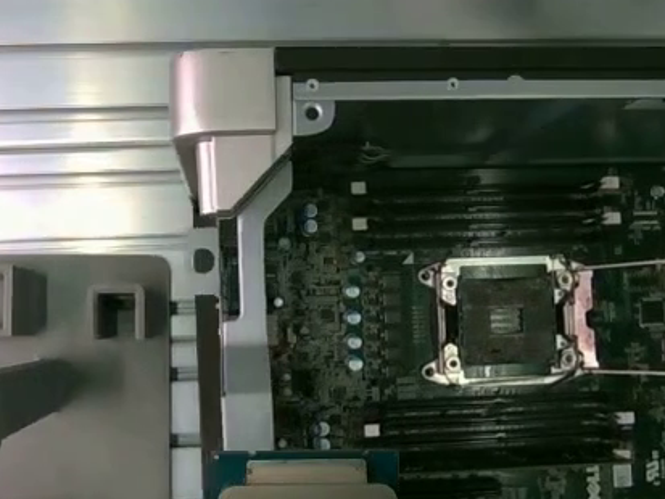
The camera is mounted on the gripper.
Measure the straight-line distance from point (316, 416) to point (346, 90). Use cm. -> 20.2cm
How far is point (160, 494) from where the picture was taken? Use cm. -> 35.7cm
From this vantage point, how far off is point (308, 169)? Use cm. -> 37.5cm
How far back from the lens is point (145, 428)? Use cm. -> 36.0cm
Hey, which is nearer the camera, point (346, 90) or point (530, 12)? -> point (346, 90)
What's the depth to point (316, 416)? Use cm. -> 36.2cm
